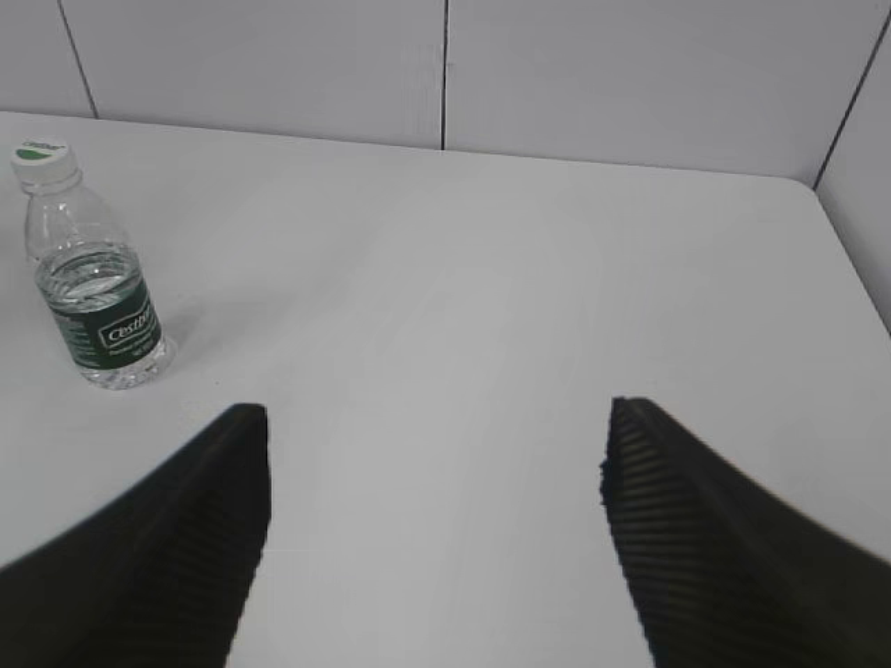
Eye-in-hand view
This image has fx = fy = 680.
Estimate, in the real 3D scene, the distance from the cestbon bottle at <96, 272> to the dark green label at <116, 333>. approximately 0.045 m
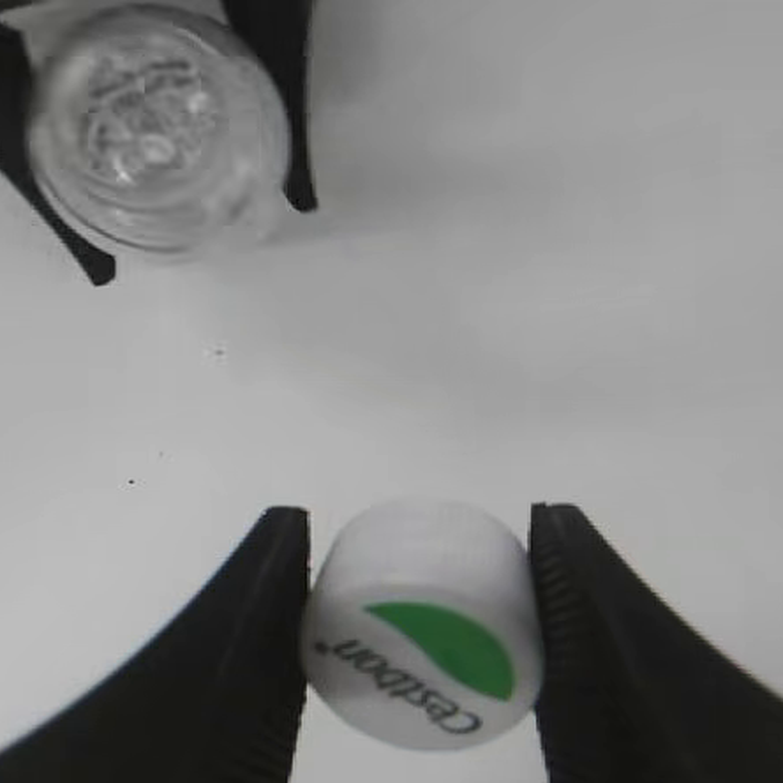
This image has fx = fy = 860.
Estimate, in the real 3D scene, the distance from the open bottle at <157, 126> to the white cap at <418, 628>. approximately 0.144 m
